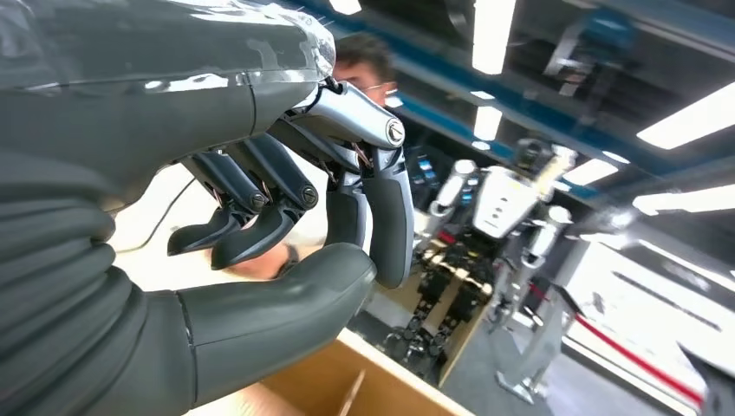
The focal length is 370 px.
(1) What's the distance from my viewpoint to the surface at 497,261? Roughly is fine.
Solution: Maybe 227 centimeters.
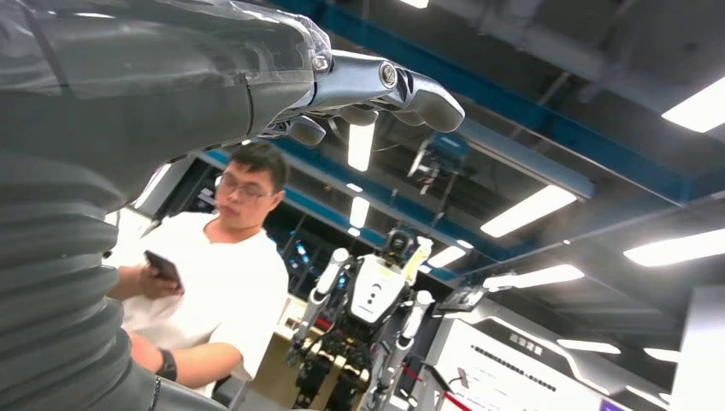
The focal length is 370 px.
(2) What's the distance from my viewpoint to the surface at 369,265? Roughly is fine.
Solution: Maybe 236 centimeters.
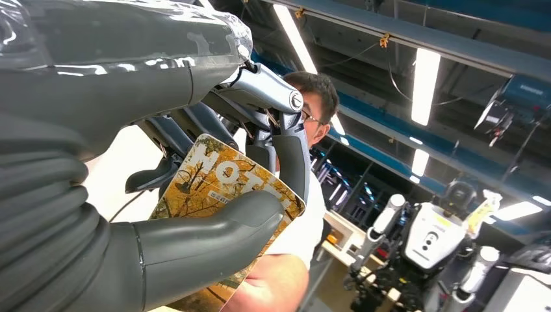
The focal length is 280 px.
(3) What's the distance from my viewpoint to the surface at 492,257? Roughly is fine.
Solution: Maybe 169 centimeters.
